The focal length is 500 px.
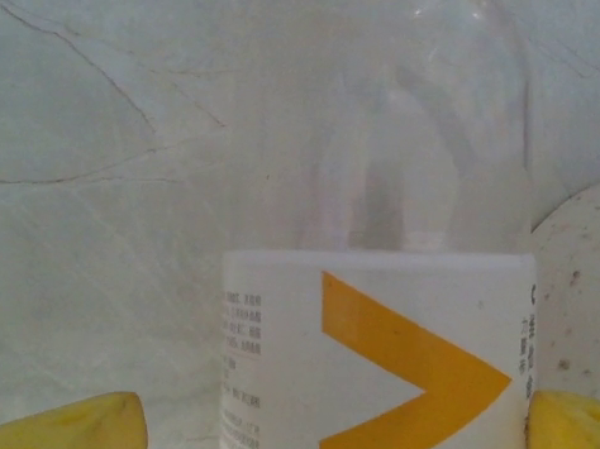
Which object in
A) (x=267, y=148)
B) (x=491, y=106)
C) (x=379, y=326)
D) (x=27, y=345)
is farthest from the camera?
(x=491, y=106)

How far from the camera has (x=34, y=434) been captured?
2.93 inches

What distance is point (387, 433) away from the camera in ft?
0.256

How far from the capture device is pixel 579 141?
0.188 metres

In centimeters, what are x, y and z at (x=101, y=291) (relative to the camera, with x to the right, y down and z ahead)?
(-4.6, 1.6, 11.7)

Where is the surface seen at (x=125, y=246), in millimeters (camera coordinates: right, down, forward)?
(-41, 5, 119)

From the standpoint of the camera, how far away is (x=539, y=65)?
17.8 centimetres

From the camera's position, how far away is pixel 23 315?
0.111 metres

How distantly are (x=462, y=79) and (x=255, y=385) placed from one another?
124 millimetres

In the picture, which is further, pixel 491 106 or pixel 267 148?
pixel 491 106

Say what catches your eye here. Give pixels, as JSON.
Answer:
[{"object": "clear bottle", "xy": [375, 345]}]

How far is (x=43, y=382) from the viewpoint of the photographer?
112mm

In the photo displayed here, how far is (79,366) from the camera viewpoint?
11.5 centimetres

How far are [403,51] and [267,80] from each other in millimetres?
47

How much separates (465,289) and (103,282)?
0.268ft

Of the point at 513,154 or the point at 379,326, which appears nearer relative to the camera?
the point at 379,326

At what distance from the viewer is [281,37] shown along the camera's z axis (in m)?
0.135

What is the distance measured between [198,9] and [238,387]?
9.2 cm
